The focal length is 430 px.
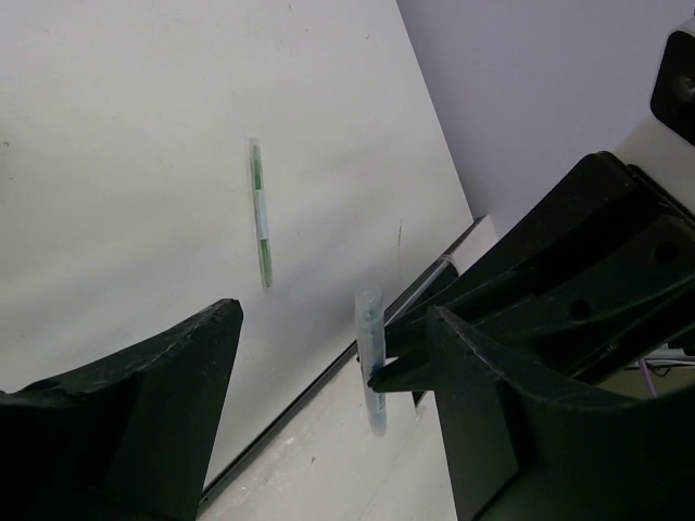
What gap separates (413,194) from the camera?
2.052 feet

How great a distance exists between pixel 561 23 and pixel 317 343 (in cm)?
57.3

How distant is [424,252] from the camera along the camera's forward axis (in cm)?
62.3

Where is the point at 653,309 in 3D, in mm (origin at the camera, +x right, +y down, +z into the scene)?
(117, 17, 161)

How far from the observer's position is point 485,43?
0.67m

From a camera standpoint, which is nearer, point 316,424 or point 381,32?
point 316,424

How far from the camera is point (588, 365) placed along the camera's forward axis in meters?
0.18

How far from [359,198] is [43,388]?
47.0 cm

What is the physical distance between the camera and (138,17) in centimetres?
34.7

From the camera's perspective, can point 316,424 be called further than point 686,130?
Yes

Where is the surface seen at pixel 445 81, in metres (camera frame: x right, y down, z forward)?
(0.170, -0.316, 0.734)

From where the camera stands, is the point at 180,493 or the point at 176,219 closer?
the point at 180,493

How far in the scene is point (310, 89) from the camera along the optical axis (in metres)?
0.49

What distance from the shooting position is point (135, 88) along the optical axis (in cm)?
33.5

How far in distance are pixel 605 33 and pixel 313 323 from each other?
569mm

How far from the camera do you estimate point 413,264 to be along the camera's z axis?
598mm

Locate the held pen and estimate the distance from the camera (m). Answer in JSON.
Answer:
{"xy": [371, 364], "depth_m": 0.169}

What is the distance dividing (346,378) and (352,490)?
0.373 ft
